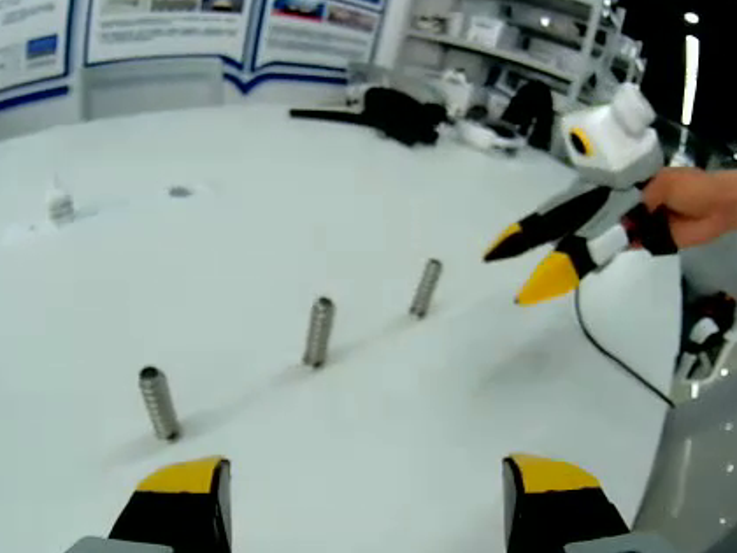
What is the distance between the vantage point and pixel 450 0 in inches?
99.14

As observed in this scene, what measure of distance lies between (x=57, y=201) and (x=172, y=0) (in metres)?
1.858

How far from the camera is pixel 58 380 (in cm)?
18.7

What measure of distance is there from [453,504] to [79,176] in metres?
0.629

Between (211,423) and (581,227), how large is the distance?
0.983ft

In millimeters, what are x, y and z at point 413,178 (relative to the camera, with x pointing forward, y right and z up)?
(684, 85, 186)

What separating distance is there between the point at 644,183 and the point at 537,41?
435.9 centimetres

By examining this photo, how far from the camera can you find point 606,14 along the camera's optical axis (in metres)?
1.689

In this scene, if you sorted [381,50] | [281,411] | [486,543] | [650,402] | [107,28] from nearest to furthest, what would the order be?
[486,543]
[281,411]
[650,402]
[107,28]
[381,50]

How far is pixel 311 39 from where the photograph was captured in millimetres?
2057

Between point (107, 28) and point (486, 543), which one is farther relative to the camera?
point (107, 28)

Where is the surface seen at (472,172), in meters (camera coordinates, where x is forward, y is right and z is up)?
(0.840, 0.249, 0.247)

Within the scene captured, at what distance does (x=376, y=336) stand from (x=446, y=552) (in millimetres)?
181

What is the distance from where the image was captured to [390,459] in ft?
0.701

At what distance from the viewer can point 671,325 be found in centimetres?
46.1

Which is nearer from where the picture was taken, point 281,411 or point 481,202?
point 281,411

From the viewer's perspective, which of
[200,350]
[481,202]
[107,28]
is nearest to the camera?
[200,350]

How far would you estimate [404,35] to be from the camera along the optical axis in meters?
2.488

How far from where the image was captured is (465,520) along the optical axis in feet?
0.606

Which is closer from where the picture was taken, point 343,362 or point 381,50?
point 343,362

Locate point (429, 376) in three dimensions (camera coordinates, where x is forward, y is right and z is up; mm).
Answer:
(281, 48, -78)

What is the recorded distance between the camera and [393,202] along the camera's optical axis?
55.7 cm

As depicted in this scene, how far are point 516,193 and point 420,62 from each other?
8.392 ft
